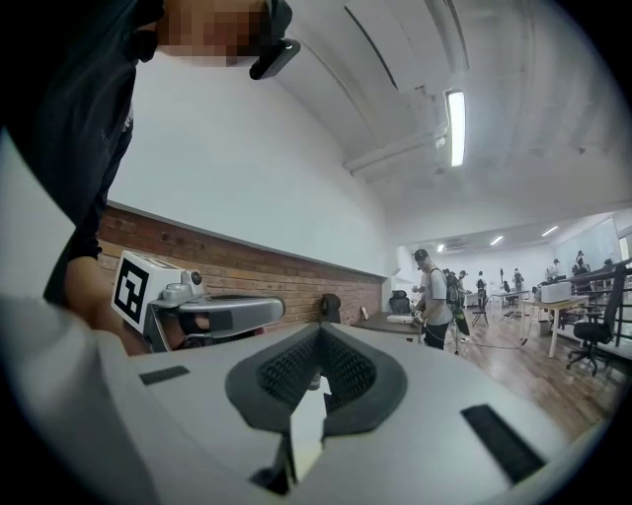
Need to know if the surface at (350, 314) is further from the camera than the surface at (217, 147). Yep.
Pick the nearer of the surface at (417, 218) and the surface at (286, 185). The surface at (286, 185).
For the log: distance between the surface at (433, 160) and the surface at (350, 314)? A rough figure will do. 9 feet.
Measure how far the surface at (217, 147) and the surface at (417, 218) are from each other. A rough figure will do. 11 feet.
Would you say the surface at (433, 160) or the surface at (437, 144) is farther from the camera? The surface at (433, 160).
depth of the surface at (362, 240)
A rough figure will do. 6 feet.
